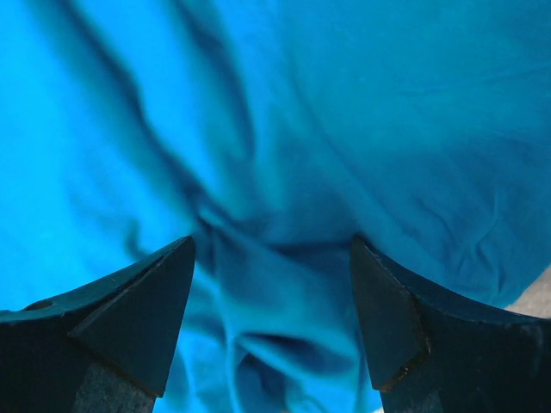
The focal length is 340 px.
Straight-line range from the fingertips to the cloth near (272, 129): 0.050 m.
